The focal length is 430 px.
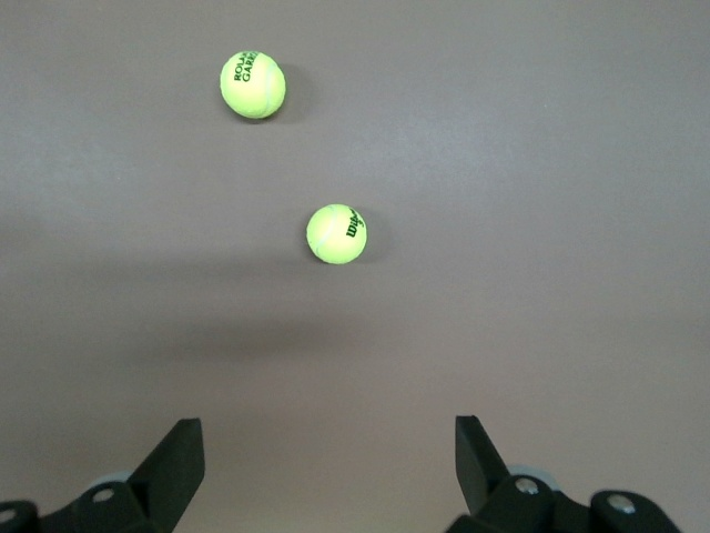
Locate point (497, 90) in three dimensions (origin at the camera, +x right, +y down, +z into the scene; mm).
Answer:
(163, -207, 497)

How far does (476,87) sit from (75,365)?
0.607 m

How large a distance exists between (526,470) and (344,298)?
0.337m

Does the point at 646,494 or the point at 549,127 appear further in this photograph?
the point at 646,494

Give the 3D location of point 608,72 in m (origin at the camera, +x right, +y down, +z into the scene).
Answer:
(0.292, -0.227, 0.494)

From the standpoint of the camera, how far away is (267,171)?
0.512 meters

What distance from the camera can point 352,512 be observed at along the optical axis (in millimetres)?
588

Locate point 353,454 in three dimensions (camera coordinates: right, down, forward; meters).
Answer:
(-0.006, 0.250, 0.573)

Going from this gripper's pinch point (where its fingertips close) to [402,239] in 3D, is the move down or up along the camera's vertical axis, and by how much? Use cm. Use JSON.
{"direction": "up", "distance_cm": 9.5}

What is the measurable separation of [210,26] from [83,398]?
0.491 m

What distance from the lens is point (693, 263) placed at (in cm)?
53.1

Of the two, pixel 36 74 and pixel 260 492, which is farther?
pixel 260 492

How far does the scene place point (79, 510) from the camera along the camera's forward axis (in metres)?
0.099

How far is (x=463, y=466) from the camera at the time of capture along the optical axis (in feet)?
0.459

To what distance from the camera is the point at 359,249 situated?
1.574 feet

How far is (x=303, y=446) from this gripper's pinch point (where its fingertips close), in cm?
44.9

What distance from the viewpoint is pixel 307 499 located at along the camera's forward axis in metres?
0.584

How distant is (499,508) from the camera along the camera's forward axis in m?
0.097

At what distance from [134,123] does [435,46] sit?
36.2 centimetres

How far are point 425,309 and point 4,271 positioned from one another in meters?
0.527

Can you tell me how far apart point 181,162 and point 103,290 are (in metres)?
0.189

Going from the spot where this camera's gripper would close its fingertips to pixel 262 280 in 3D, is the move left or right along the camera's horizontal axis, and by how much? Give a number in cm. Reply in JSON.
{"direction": "left", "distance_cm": 10.7}

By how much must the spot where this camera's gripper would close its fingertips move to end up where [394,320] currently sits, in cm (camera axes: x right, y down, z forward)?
(5.7, 0.6, 37.9)

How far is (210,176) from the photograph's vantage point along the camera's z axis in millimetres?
512

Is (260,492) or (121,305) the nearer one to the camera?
(121,305)
